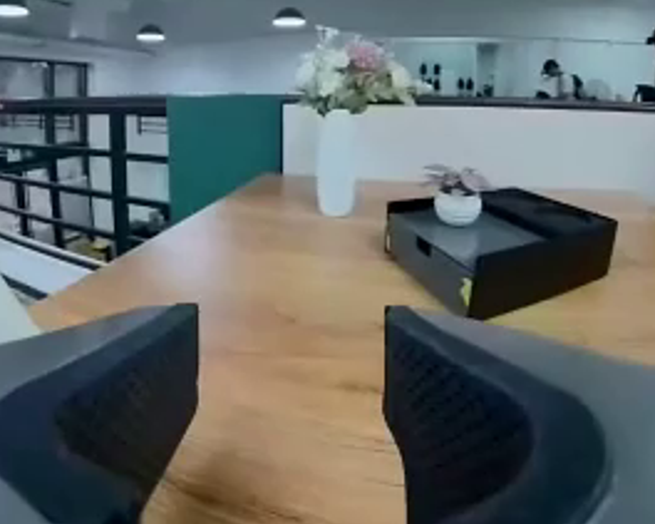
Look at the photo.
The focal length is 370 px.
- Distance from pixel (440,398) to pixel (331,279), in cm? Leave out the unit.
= 39.8
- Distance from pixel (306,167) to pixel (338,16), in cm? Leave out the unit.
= 482.4
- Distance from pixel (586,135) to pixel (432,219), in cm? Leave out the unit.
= 64.9
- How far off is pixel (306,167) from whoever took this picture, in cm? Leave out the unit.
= 100.7
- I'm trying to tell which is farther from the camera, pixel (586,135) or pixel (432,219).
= pixel (586,135)
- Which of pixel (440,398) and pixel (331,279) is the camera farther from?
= pixel (331,279)
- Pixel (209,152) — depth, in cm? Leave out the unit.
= 111.3
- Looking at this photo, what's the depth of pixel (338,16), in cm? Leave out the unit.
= 459.8
